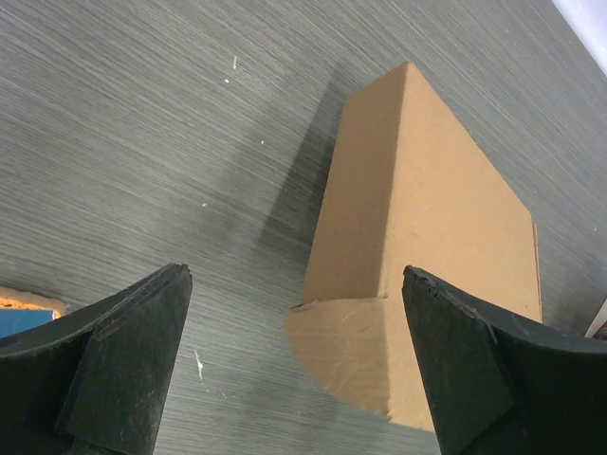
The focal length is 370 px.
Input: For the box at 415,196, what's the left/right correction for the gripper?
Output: right by 75 millimetres
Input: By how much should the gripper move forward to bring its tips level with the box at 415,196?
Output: 85 millimetres
